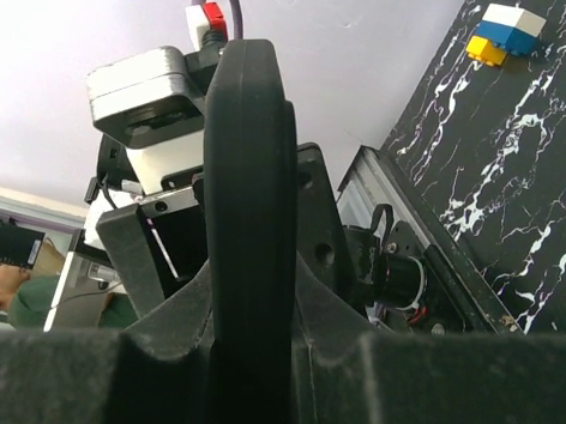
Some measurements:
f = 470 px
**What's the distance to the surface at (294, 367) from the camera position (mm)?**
I'd estimate 75 mm.

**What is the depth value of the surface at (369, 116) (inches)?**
Somewhere near 30.8 in.

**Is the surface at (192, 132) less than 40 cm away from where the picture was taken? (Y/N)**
Y.

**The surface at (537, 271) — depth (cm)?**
It's 43.2 cm away.

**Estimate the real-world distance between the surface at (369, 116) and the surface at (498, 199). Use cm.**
That's roughly 32.8 cm.

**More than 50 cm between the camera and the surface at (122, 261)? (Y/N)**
N.

